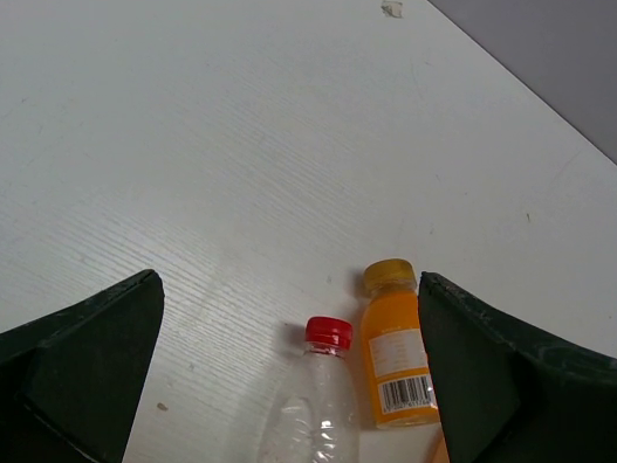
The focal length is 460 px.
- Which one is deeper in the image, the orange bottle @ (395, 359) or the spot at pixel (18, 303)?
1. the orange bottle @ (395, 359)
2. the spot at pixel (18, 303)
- 1
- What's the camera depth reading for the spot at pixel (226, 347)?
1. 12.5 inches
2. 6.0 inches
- 1
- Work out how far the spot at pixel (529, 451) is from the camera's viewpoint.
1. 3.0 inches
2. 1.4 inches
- 1
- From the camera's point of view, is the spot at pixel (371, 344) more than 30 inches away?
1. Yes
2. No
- 2
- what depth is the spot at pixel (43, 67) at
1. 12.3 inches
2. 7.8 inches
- 1
